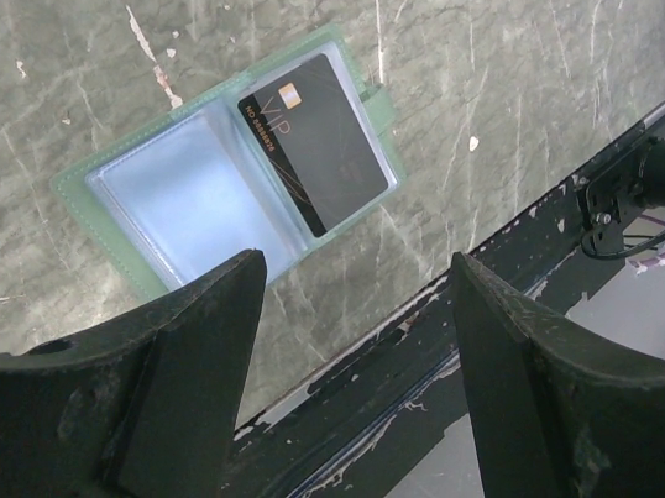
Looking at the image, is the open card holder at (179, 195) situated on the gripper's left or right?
left
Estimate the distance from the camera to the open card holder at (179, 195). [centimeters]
22.9 centimetres
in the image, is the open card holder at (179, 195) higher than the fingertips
yes
